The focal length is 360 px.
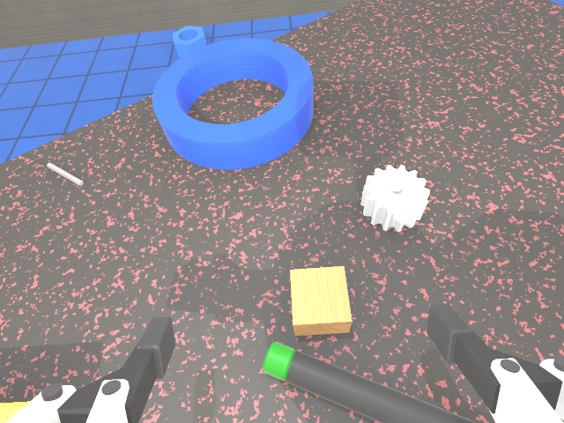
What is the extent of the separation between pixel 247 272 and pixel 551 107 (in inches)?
8.79

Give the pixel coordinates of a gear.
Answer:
[391,204]

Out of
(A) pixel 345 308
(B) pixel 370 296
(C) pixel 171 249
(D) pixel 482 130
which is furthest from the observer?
(D) pixel 482 130

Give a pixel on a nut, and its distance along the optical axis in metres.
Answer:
(186, 35), 0.304 metres

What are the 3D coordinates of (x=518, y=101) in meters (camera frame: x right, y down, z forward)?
(0.158, -0.073, 0.238)

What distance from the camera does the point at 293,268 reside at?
7.31 inches

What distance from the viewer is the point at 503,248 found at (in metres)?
0.182

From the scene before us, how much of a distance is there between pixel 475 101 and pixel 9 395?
0.312m

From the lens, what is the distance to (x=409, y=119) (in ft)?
0.781

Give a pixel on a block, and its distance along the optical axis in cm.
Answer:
(320,300), 15.7 cm

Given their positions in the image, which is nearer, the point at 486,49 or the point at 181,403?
the point at 181,403

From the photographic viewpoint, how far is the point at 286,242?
0.638ft

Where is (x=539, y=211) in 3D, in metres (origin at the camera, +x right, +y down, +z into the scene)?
(0.139, 0.000, 0.192)

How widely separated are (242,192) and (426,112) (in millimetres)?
135

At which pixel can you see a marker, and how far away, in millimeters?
(352, 389), 141 millimeters

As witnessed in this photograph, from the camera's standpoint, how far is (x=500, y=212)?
7.61 inches

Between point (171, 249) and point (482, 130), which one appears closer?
point (171, 249)

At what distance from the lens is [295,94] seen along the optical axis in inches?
8.86

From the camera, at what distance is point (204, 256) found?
19.4 centimetres

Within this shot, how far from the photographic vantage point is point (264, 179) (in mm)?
220

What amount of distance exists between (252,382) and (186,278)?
0.063 meters
